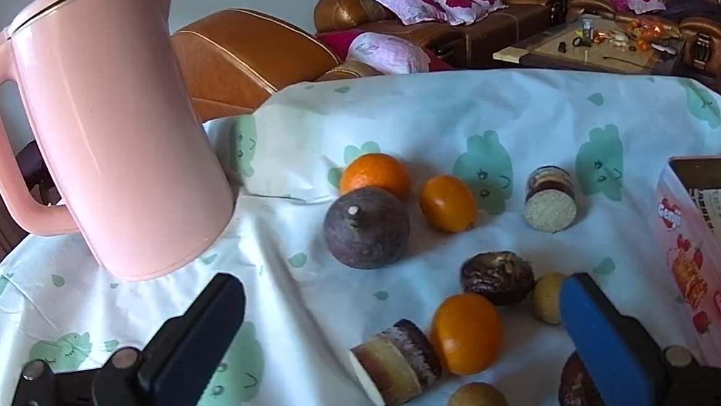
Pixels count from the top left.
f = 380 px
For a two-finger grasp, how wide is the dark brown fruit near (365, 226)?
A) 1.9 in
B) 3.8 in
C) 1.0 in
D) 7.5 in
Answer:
A
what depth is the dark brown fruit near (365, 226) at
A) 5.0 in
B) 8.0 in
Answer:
B
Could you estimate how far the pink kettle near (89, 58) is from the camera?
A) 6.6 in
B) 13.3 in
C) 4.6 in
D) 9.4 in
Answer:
A
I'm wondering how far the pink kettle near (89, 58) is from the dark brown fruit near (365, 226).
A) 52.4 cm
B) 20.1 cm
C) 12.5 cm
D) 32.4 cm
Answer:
B
